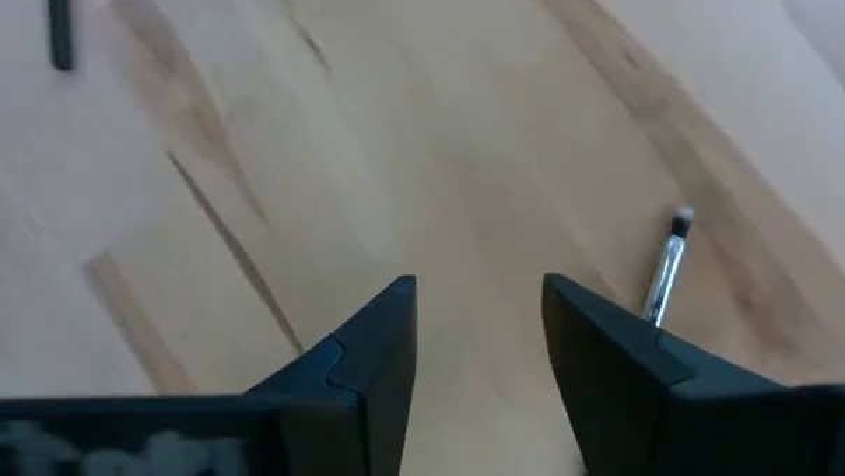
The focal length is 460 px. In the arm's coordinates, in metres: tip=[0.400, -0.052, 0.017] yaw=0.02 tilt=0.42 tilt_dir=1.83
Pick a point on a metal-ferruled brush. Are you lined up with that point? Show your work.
Metal-ferruled brush: pixel (661, 269)
Spot straight below the gripper: (489, 287)
Error right in the picture ≈ 0.050 m
Error up in the picture ≈ 0.006 m
Picture right, in the arm's axes = (cos(yaw), sin(yaw)) = (cos(0.02), sin(0.02)) = (1.000, 0.020)
Picture up, in the arm's axes = (-sin(yaw), cos(yaw)) = (-0.020, 1.000)
Move = error right · picture right + error up · picture up = 0.050 · (1.000, 0.020) + 0.006 · (-0.020, 1.000) = (0.050, 0.007) m
Goal = tip + move = (0.400, -0.052) + (0.050, 0.007) = (0.450, -0.045) m
Length of the move = √(0.050² + 0.007²) = 0.050 m
Lined up (within 0.02 m)? 0.050 ≥ 0.02, so no
